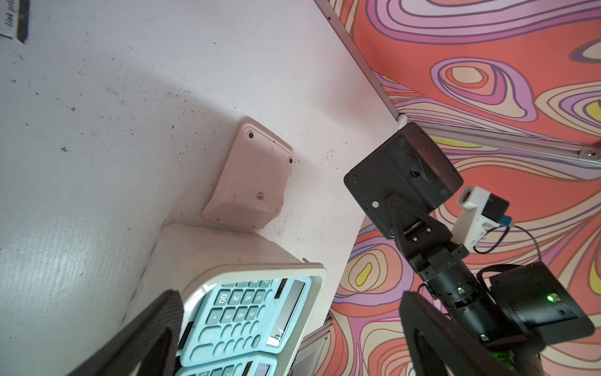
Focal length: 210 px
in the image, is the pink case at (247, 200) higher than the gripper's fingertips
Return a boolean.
true
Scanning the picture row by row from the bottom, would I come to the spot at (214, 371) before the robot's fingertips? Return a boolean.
true
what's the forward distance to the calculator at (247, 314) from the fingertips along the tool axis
about 10.6 centimeters
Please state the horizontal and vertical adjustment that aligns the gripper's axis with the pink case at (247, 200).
7.9 centimeters left, 6.9 centimeters down
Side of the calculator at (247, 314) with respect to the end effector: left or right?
left
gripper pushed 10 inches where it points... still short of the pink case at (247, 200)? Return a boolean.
false
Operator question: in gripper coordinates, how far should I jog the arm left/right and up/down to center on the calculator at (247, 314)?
6.9 centimeters left, 16.8 centimeters down
